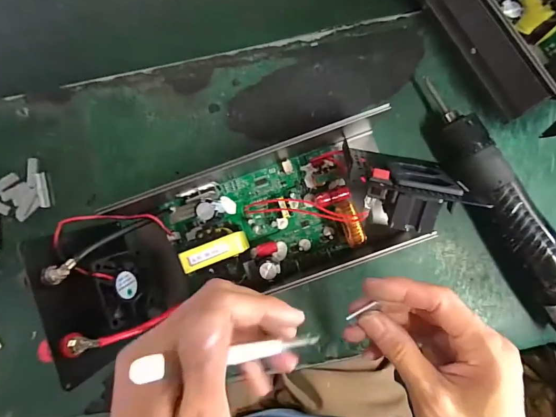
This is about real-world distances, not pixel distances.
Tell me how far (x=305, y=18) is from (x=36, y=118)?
0.26 meters

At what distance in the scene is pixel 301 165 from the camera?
11.90 inches

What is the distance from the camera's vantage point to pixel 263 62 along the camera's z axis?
0.32 metres

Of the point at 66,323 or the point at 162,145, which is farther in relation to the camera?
the point at 162,145

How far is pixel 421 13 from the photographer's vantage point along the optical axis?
314 mm

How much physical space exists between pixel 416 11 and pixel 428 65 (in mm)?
50

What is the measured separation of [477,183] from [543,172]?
0.252 ft

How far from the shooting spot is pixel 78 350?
232 millimetres

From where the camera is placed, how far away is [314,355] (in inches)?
12.13

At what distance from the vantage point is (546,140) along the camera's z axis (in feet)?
1.00

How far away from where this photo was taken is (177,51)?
32.5 centimetres

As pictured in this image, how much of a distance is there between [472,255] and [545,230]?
5.7cm

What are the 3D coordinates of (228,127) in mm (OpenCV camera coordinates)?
(-43, -71, 316)

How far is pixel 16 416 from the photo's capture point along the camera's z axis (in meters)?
0.33

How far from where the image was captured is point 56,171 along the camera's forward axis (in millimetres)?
320

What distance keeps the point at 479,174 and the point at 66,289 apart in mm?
312

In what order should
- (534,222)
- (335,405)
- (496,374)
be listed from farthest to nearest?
(335,405)
(534,222)
(496,374)

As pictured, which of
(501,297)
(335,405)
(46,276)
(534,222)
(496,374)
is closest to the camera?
(496,374)

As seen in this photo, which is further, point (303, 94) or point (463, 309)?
point (303, 94)

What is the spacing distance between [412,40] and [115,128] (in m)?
0.27

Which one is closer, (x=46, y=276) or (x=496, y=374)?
(x=496, y=374)

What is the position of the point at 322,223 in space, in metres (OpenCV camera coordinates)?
(0.038, 0.013, 0.302)

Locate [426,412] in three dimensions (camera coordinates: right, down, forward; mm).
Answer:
(86, 119, 205)
